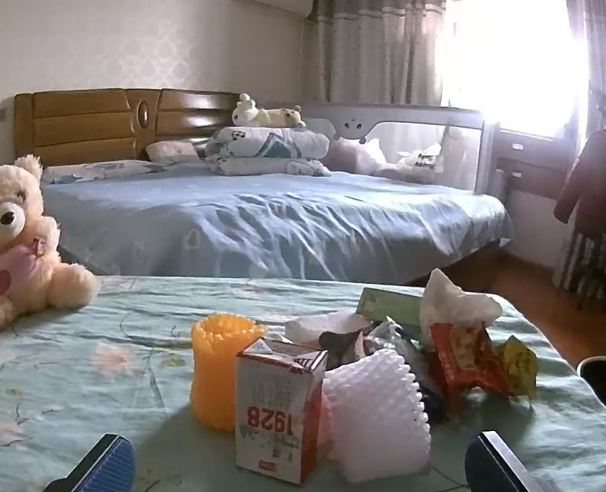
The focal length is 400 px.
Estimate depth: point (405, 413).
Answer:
Roughly 22 centimetres.
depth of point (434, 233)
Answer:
It's 122 centimetres away.
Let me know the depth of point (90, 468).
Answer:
It's 8 centimetres away.
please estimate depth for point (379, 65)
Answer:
It's about 310 centimetres away.
